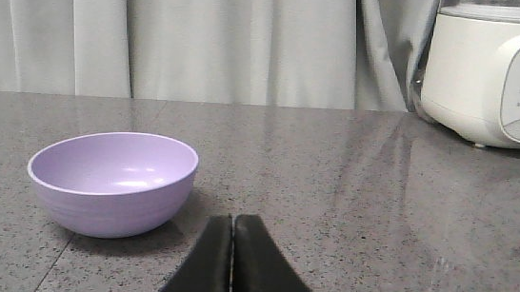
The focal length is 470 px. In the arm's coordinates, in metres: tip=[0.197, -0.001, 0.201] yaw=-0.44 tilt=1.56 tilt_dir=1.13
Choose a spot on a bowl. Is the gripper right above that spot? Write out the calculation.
Bowl: at (112, 183)
Where the gripper would land: below the image
Offset right in the image ≈ -0.105 m
Offset up in the image ≈ 0.291 m
Image right, in the arm's axes = (cos(yaw), sin(yaw)) = (cos(-0.44), sin(-0.44)) = (0.905, -0.426)
Image up, in the arm's axes = (-sin(yaw), cos(yaw)) = (0.426, 0.905)
Move = offset right · image right + offset up · image up = -0.105 · (0.905, -0.426) + 0.291 · (0.426, 0.905) = (0.029, 0.308) m
New position = tip + move = (0.197, -0.001) + (0.029, 0.308) = (0.226, 0.307) m
Distance to move = √(0.029² + 0.308²) = 0.309 m
Lined up (within 0.02 m)? 0.309 ≥ 0.02, so no
